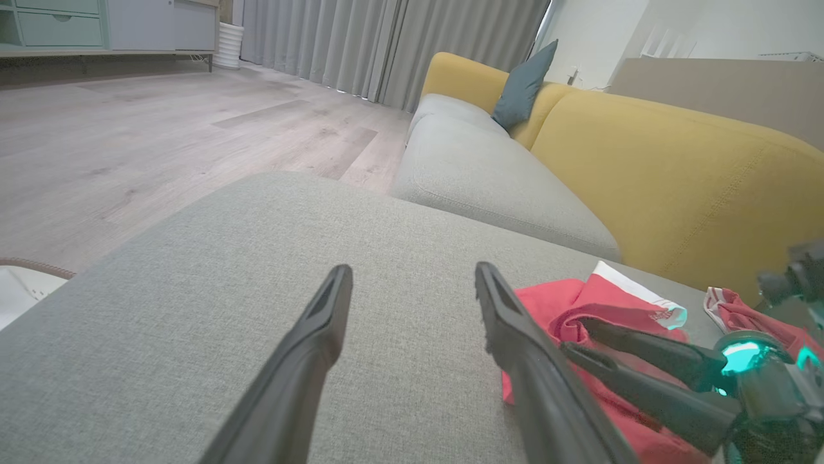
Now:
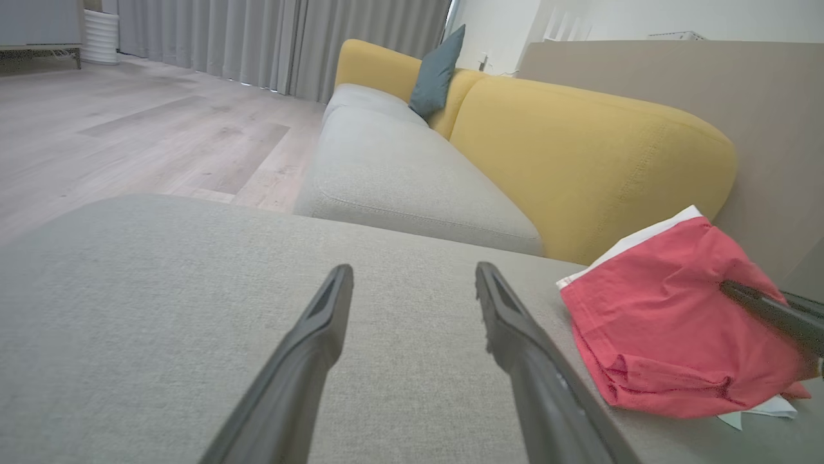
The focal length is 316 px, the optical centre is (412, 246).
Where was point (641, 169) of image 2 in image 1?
[734, 188]
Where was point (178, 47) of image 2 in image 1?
[288, 56]
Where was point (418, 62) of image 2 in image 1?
[505, 75]
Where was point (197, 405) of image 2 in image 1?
[359, 302]
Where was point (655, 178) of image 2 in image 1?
[749, 199]
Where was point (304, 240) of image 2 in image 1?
[413, 215]
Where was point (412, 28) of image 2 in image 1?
[501, 41]
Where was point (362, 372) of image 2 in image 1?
[465, 308]
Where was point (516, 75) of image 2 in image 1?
[607, 89]
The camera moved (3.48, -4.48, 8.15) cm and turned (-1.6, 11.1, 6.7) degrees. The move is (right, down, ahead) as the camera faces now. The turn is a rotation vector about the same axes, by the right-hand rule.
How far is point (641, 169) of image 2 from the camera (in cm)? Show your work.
Same point in image 1: (734, 188)
Lens distortion: too large to triangulate
Estimated depth ≈ 61.5 cm
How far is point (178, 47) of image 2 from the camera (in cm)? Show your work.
Same point in image 1: (288, 56)
Lens distortion: too large to triangulate
Estimated depth ≈ 294.0 cm
